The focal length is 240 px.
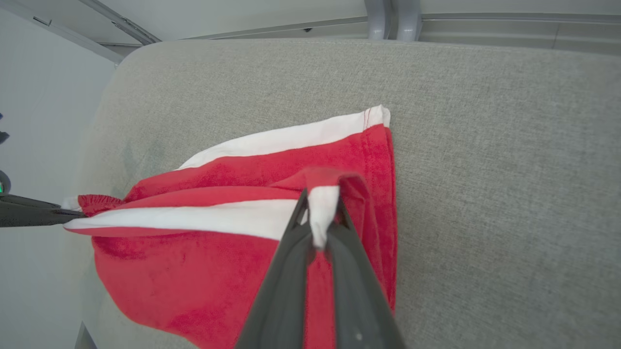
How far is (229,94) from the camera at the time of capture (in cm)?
26.7

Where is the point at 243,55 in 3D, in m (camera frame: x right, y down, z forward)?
(-0.076, -0.136, 0.272)

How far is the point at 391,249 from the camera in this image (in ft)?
0.508

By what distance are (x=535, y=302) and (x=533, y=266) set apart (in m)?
0.019

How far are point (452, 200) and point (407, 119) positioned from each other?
0.066m

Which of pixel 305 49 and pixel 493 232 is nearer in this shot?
pixel 493 232

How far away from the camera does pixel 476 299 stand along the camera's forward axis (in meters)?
0.134

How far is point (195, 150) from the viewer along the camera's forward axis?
0.268 meters

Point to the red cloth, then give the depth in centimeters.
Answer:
(203,271), 20.4 centimeters

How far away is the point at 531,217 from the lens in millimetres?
134

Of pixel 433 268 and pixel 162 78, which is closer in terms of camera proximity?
pixel 433 268

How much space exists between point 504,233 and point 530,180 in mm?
36

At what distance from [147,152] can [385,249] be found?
0.999ft

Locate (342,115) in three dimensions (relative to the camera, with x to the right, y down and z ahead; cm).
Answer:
(2.7, -5.0, 20.2)

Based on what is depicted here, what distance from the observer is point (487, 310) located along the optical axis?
5.15 inches

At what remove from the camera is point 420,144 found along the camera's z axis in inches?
6.69

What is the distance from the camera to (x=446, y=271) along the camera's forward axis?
0.143 metres

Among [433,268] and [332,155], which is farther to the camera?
[332,155]
